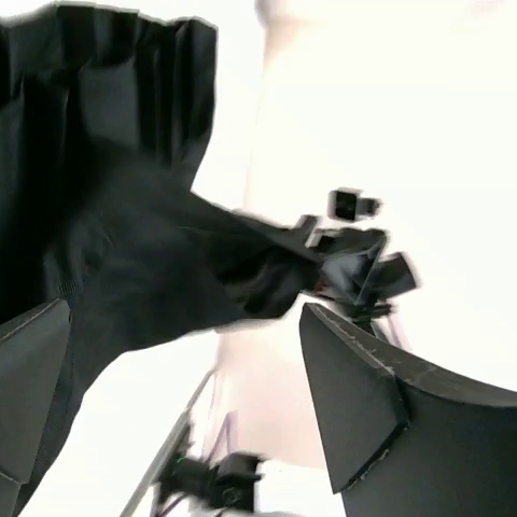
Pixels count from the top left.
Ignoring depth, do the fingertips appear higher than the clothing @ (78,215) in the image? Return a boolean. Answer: False.
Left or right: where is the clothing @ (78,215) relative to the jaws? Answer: Left.
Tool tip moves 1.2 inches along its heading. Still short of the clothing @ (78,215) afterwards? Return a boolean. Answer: True
